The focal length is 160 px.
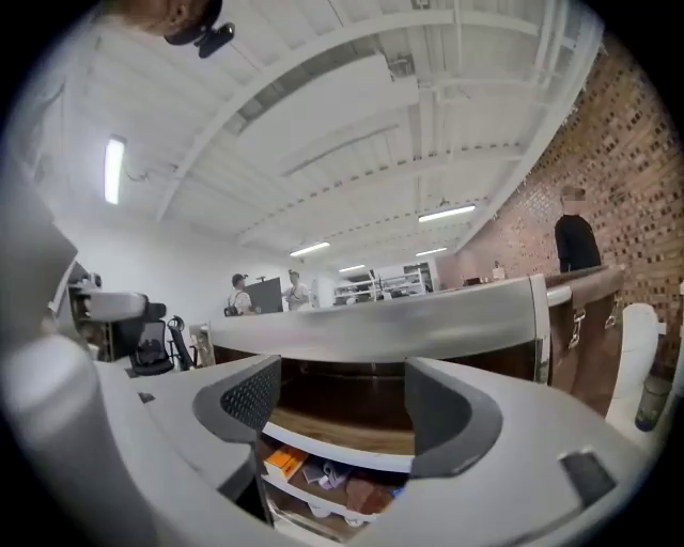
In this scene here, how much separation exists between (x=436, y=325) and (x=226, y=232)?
4257 millimetres

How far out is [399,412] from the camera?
13.76 inches

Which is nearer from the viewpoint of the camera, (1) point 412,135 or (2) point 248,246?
(1) point 412,135

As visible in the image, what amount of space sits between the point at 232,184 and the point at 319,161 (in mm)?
1327

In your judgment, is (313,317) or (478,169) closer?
(313,317)

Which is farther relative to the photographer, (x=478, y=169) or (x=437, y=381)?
(x=478, y=169)

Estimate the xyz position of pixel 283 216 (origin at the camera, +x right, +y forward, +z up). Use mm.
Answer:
(-1171, 2889, 1134)

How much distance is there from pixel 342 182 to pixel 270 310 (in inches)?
104.63

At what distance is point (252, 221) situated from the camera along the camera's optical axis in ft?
9.935

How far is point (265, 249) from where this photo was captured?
167.61 inches

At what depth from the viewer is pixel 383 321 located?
19.7cm

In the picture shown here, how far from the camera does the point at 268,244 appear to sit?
412.9 centimetres

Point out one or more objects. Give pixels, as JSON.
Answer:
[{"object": "orange packet", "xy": [283, 462]}]

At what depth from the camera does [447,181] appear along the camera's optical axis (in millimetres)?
2479

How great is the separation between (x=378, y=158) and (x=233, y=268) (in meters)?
3.688

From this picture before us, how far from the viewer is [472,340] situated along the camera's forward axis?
0.153 m

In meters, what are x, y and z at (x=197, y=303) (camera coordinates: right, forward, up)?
(-2.871, 2.473, -0.557)

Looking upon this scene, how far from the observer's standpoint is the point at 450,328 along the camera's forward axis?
0.541 ft
